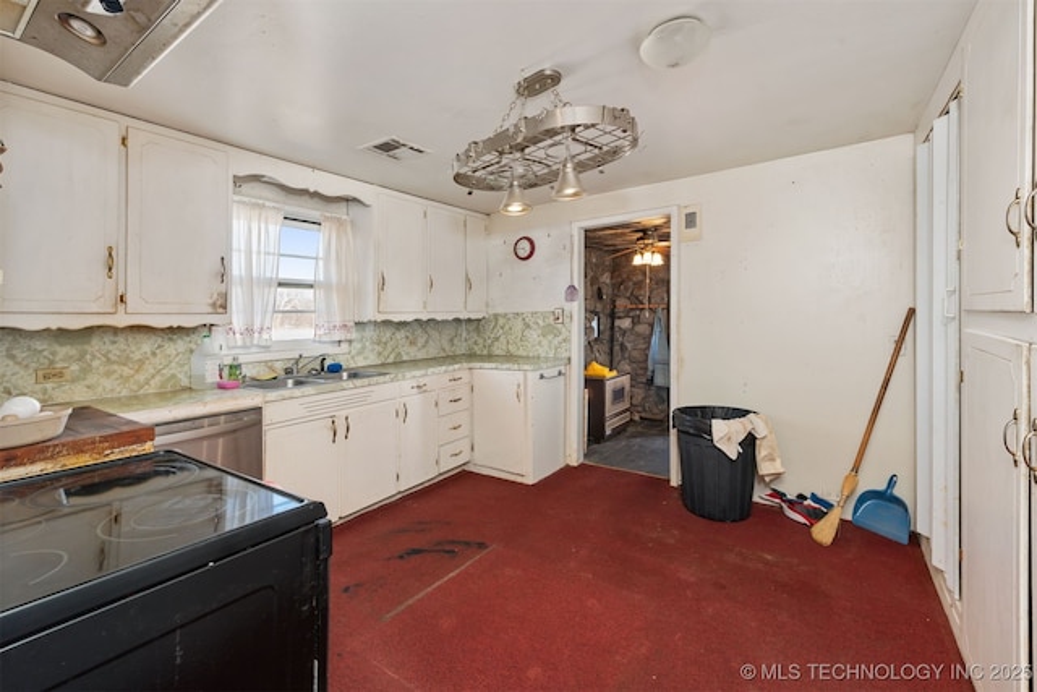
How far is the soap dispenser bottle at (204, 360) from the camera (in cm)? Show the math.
Endpoints: (210, 333), (203, 388)
Physical size ≈ 32.5 cm
Size in pixels = √((210 − 203)² + (388 − 333)²) = 55 px
Focal length ≈ 460 px
Depth = focal length × physical size ÷ size in pixels = 460 × 32.5 ÷ 55 = 271.8 cm
